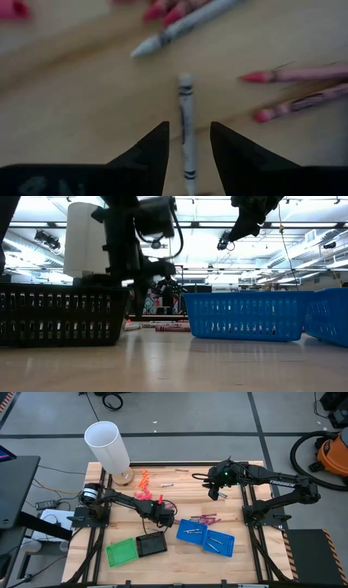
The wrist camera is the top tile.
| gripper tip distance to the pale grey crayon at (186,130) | 16 mm. |
